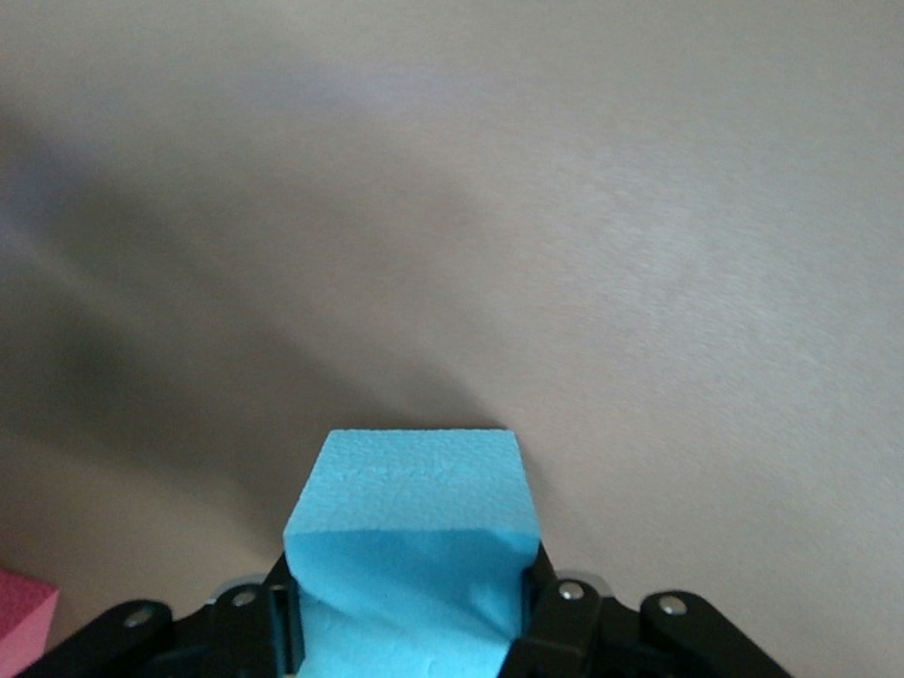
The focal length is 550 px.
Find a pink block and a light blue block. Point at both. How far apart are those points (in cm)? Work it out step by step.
Pink block: pixel (26, 599), depth ≈ 18.9 cm
Light blue block: pixel (413, 536), depth ≈ 11.8 cm
Offset across the image ≈ 14.8 cm
Depth offset = 18.9 − 11.8 = 7.1 cm
Total distance = √(offset across the image² + depth offset²) = √(14.8² + 7.1²) = 16.4 cm
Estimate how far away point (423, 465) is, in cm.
14.9
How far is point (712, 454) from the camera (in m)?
0.179
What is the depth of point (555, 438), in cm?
17.9
